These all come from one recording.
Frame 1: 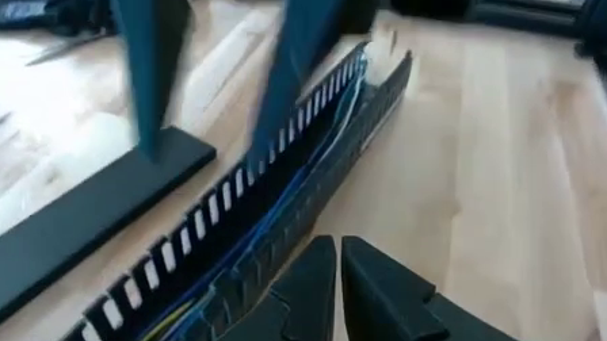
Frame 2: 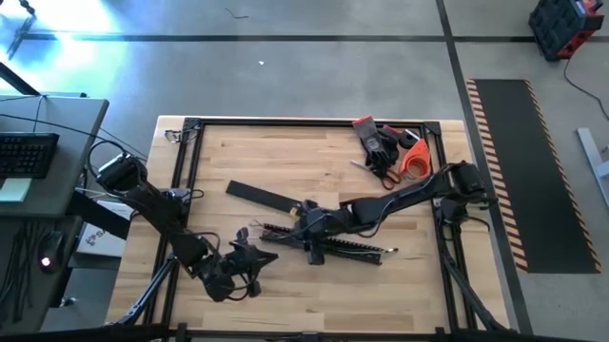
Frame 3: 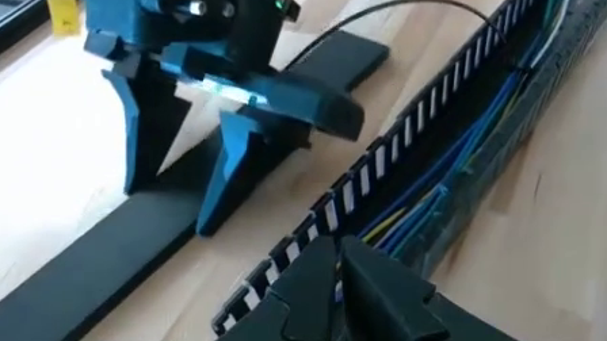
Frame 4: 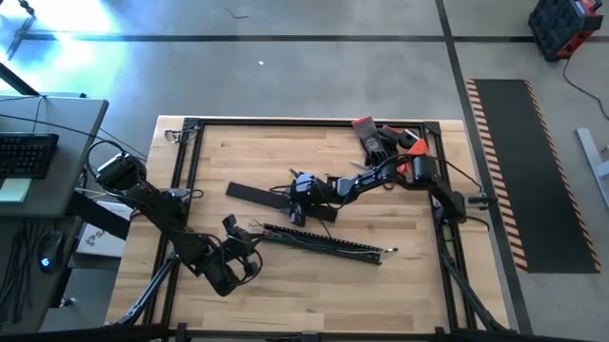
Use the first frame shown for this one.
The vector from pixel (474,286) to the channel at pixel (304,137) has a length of 163 mm.
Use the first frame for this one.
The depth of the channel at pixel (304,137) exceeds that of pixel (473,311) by 90 mm.
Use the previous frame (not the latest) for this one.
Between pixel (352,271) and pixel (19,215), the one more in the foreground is pixel (352,271).
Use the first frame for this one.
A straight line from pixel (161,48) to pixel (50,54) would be 377 mm long.
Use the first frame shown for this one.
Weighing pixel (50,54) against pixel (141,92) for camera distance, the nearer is pixel (141,92).
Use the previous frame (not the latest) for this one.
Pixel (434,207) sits 211 mm from the camera.
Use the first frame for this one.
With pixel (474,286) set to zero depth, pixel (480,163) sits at 89 mm.
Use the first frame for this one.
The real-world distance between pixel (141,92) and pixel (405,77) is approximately 316 mm.
